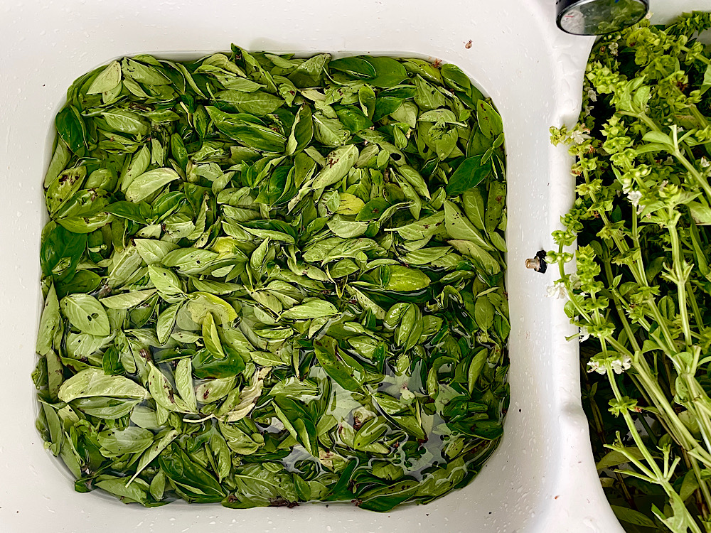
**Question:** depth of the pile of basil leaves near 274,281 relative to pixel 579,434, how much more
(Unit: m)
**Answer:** About 0.082 meters.

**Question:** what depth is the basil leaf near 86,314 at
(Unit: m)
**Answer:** About 0.521 meters.

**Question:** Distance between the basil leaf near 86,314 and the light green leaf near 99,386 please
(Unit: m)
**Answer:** About 0.057 meters.

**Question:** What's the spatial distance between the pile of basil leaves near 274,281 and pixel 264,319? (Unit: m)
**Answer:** About 0.031 meters.

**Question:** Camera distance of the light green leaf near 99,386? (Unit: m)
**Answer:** About 0.518 meters.

